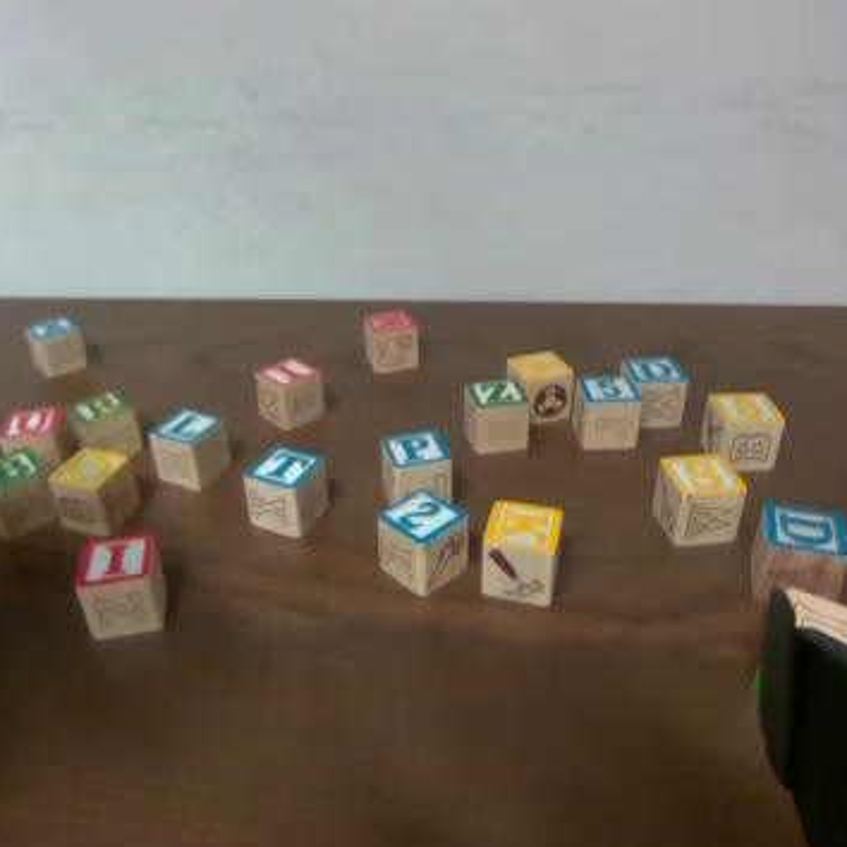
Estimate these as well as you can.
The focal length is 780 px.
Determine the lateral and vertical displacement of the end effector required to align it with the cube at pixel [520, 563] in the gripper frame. 6.3 cm to the right / 11.5 cm down
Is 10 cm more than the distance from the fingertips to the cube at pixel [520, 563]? No
